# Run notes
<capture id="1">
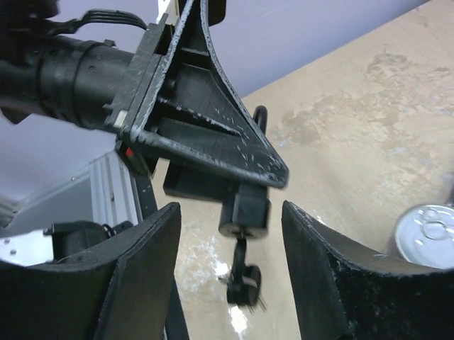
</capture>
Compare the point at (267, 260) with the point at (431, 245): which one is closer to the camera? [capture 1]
point at (431, 245)
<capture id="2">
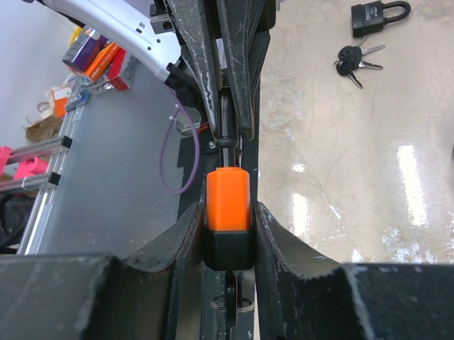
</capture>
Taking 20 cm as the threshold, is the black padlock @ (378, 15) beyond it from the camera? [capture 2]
yes
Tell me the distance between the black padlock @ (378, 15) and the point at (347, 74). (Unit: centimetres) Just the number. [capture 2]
10.8
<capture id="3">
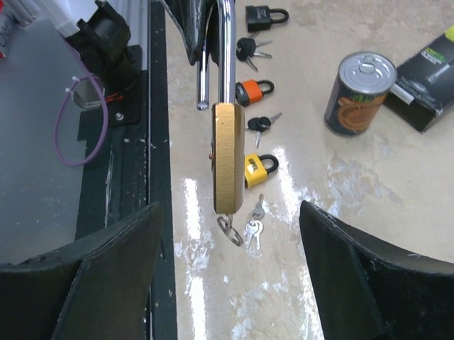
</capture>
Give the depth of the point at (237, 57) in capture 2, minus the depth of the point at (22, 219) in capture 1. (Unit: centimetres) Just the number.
-47.3
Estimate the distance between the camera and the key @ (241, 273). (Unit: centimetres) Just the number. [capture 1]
16.0
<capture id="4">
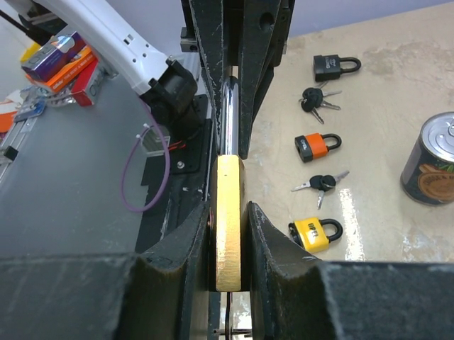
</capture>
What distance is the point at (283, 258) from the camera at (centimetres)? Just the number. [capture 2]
7.5
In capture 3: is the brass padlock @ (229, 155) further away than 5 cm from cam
yes
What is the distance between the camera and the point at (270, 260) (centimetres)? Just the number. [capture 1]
39.9
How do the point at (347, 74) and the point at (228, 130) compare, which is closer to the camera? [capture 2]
point at (228, 130)
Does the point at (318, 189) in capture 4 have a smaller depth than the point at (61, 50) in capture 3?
yes
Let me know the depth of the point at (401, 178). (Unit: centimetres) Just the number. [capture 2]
36.7
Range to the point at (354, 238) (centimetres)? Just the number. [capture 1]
38.1
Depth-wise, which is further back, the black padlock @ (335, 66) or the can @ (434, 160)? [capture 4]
black padlock
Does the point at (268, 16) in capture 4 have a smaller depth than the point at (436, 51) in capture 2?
yes
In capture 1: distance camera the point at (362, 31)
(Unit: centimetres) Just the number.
59.7
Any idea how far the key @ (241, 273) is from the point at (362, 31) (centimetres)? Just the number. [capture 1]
63.2
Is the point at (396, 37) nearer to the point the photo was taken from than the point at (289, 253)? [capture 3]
no
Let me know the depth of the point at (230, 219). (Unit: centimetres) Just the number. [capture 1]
14.7
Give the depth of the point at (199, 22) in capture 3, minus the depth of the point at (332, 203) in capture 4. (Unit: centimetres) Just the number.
-27.0
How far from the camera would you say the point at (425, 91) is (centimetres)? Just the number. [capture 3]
41.0
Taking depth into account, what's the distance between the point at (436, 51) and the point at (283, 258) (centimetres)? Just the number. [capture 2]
48.9
